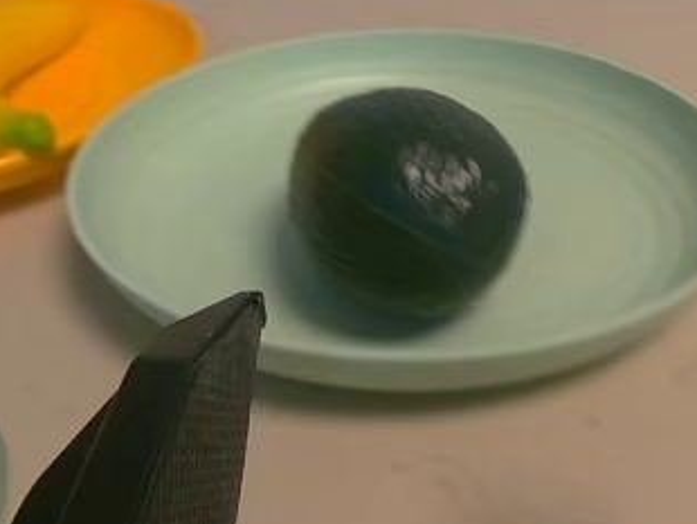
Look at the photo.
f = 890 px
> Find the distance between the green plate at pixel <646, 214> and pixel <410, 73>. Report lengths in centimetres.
About 9.9 cm
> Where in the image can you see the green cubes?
Not in frame
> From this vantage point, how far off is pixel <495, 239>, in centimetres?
About 19.6 cm
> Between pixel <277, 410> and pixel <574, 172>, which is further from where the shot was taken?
Pixel <574, 172>
